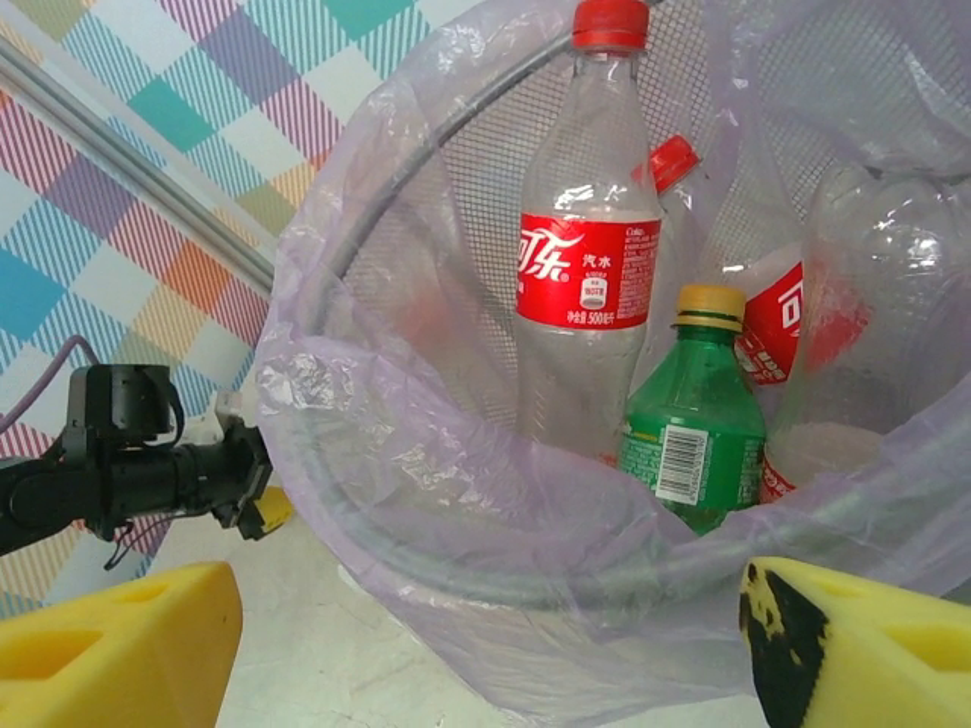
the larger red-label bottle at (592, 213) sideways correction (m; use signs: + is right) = +0.04
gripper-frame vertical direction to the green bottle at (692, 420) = down
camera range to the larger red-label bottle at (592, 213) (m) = 0.24
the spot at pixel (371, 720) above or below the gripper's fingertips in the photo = below
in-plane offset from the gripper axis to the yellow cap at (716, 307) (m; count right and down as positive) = +0.11, +0.02
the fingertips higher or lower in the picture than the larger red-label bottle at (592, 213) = lower
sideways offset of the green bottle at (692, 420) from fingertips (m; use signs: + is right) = +0.09
